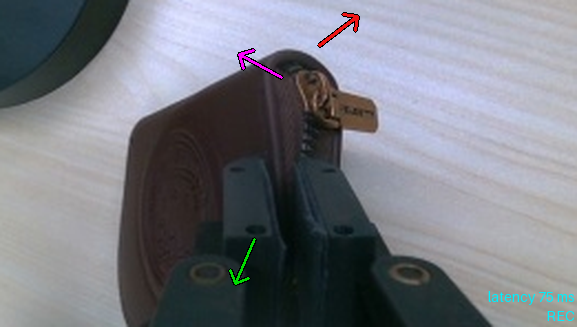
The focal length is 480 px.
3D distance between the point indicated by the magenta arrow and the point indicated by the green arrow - 14.7 centimeters
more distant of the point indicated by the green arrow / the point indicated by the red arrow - the point indicated by the red arrow
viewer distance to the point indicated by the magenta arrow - 20.0 centimeters
